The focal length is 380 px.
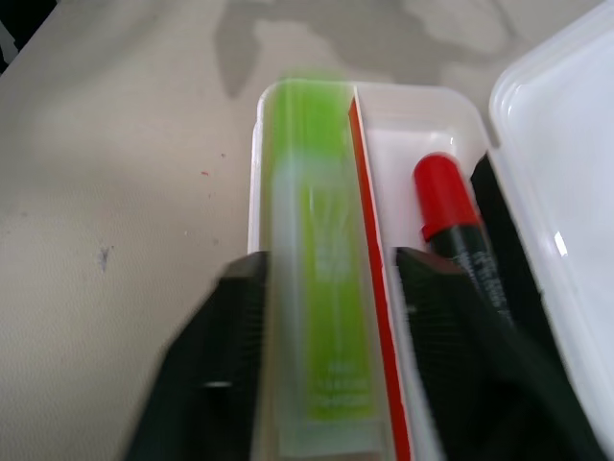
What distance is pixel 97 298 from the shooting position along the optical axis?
0.121m

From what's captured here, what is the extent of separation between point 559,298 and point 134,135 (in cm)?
16.4

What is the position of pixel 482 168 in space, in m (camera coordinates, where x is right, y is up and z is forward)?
(0.073, 0.025, 0.152)

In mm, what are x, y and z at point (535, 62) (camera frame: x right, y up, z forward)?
(91, 65, 146)

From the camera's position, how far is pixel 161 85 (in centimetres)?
16.6

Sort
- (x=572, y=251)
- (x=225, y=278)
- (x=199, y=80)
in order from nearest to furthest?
1. (x=225, y=278)
2. (x=572, y=251)
3. (x=199, y=80)

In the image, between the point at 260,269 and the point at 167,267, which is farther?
the point at 167,267

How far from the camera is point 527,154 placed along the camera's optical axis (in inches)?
5.55

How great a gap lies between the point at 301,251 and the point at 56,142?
0.108 metres

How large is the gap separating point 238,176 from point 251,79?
5.6 centimetres

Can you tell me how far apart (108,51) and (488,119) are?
18.0cm

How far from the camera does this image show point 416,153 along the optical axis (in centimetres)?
16.2

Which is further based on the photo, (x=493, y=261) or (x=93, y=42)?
(x=93, y=42)

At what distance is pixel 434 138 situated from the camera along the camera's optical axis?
6.58 inches

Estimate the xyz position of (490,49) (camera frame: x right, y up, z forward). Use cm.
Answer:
(10.6, 10.1, 21.1)

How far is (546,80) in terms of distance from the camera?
0.138 m

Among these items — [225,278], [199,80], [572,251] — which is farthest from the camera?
[199,80]

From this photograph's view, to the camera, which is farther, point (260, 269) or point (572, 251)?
point (572, 251)

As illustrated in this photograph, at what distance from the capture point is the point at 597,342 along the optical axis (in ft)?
0.373

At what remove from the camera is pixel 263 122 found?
15.4 cm

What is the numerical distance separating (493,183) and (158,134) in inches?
5.24

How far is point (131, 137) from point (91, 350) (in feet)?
0.269

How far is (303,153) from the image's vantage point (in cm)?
13.4
